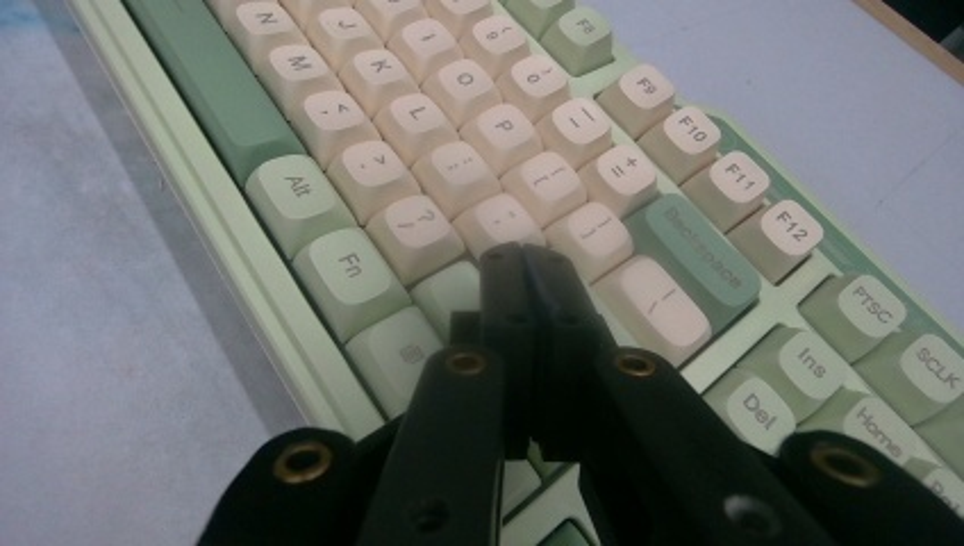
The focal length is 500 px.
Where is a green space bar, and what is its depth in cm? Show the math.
Location: (253, 137)
Edge pixels: (185, 97), (241, 59)
Apparent size = √((241 - 185)² + (97 - 59)²) = 68 px
True size ≈ 1.7 cm
Distance = focal length × true size / apparent size = 500 × 1.7 / 68 = 12.5 cm
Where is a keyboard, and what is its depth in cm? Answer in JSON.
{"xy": [383, 135], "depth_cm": 12.9}
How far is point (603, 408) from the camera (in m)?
0.07
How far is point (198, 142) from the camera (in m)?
0.12
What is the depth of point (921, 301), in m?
0.14
